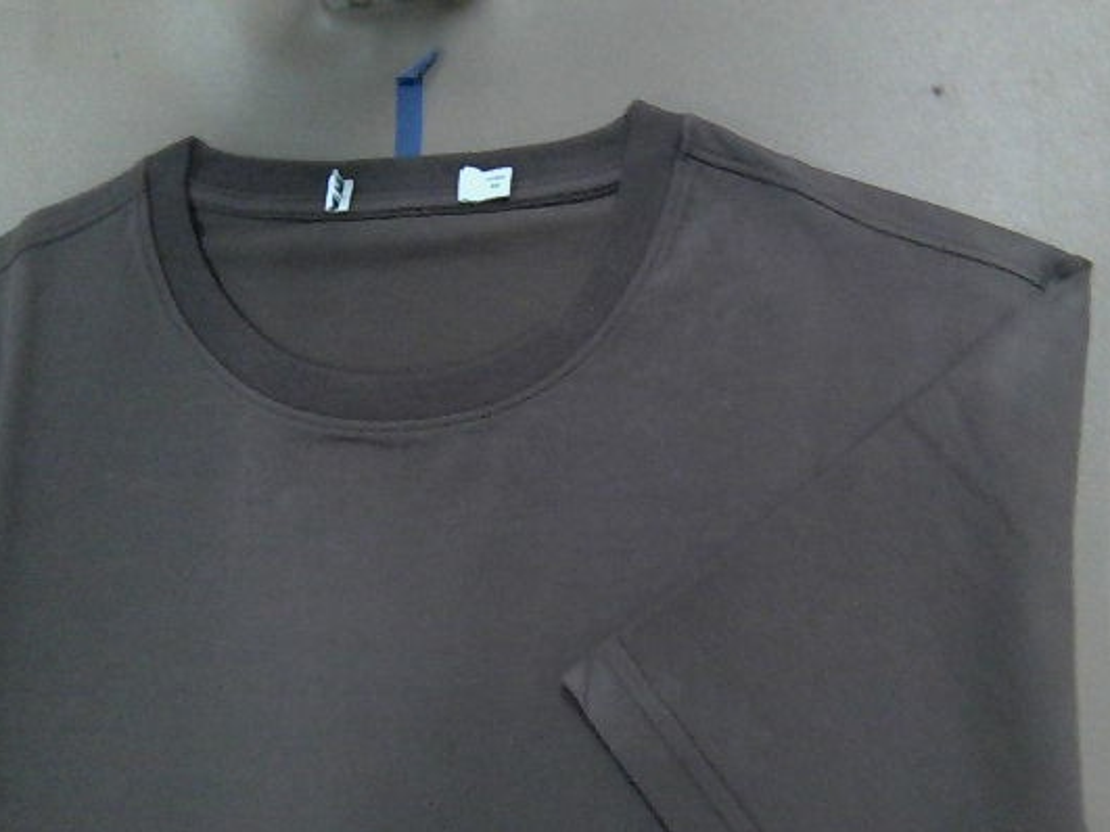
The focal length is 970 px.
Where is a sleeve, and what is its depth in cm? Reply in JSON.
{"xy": [839, 709], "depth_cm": 29.3}
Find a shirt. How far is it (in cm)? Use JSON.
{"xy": [523, 594], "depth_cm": 31.6}
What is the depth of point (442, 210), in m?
0.344
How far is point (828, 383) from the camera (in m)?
0.313
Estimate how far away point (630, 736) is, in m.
0.301
